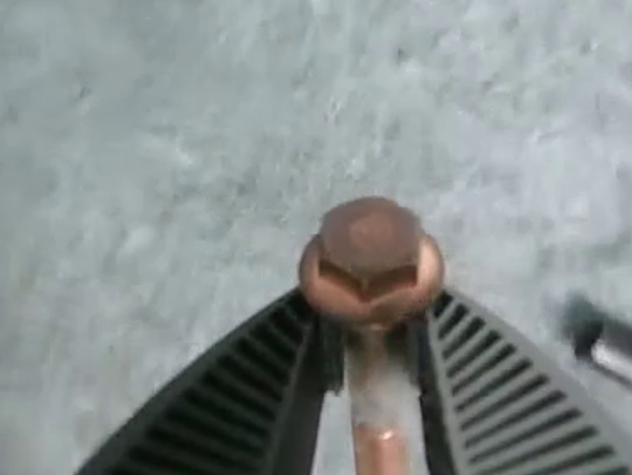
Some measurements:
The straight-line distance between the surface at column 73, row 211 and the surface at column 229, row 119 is 64 mm.
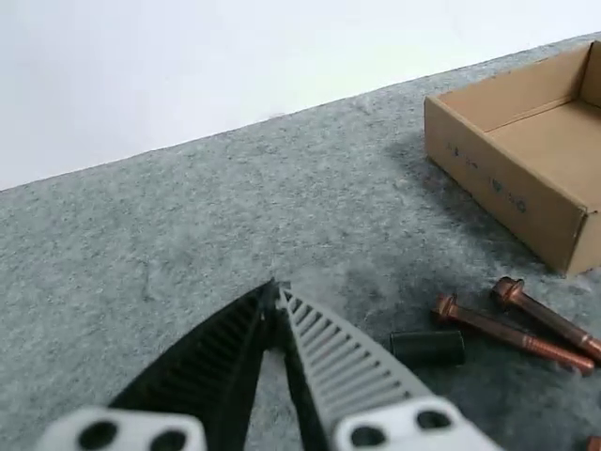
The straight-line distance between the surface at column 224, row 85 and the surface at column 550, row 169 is 300 mm.
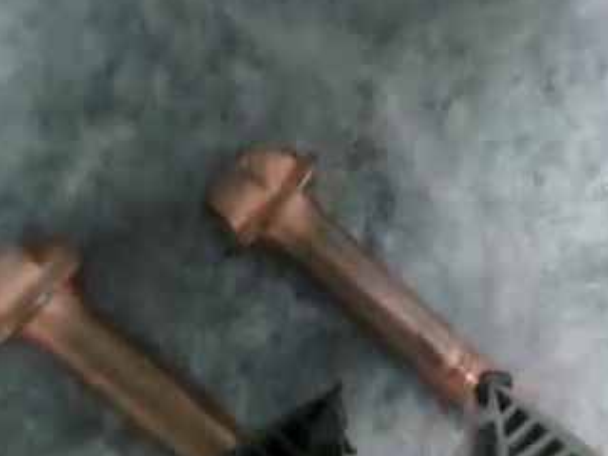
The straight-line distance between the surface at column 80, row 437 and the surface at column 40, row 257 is 28 mm.
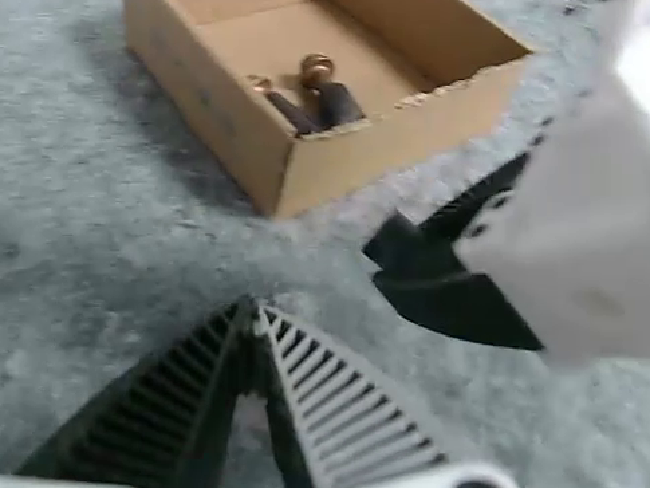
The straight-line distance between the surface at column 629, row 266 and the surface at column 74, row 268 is 184 mm.
